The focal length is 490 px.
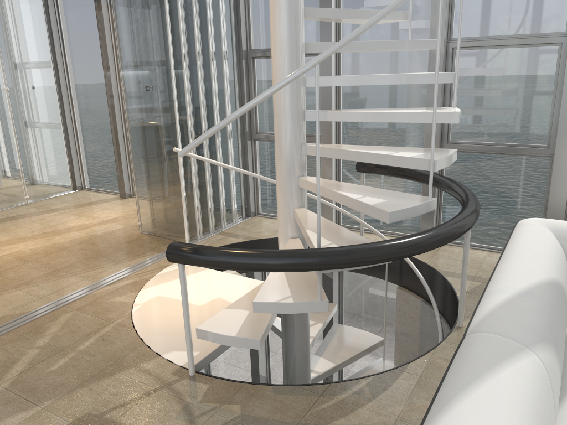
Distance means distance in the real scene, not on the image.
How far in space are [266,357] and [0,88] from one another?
4.18 meters

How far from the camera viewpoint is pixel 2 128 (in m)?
5.45

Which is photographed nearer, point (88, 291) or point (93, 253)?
point (88, 291)

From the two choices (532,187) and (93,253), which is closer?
(532,187)

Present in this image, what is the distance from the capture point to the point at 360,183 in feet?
14.4

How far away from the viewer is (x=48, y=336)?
2.86m

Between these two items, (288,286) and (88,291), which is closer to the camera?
(288,286)

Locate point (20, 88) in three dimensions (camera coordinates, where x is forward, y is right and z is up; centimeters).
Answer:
(557, -299, 140)

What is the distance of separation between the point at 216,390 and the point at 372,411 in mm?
734

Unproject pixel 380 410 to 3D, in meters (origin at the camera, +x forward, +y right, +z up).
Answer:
(2.16, 0.42, -0.87)

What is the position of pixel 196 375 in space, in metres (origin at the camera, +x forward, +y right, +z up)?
(2.45, -0.43, -0.81)

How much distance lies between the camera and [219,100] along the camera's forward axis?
451 centimetres

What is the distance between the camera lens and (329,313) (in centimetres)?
426

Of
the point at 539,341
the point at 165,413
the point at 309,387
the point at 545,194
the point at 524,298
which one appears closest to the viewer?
the point at 539,341

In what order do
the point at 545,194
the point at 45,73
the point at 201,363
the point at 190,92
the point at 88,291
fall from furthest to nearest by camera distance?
the point at 45,73 > the point at 190,92 > the point at 545,194 > the point at 88,291 > the point at 201,363

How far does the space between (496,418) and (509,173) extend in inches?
119

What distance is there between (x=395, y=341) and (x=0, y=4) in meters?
5.31

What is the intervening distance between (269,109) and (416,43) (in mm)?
1853

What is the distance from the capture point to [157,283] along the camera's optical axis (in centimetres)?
352

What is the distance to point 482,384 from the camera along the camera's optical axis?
1181 mm

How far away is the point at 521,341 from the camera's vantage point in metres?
1.38

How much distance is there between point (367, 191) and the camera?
2658 millimetres

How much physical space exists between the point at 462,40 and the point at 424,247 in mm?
2092
